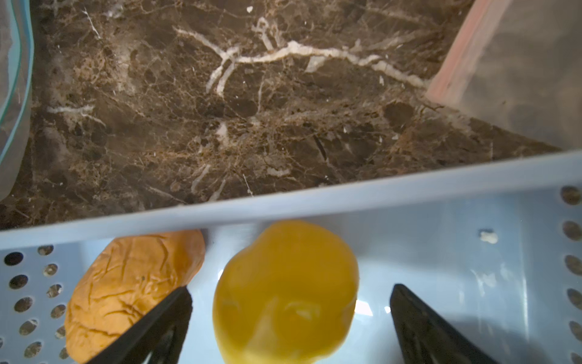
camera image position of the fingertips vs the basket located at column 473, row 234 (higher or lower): lower
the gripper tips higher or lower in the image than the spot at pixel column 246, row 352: higher
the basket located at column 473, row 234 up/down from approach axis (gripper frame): 1 centimeter up
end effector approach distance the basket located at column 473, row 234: 3 centimeters
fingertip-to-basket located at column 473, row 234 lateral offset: 10 centimeters right
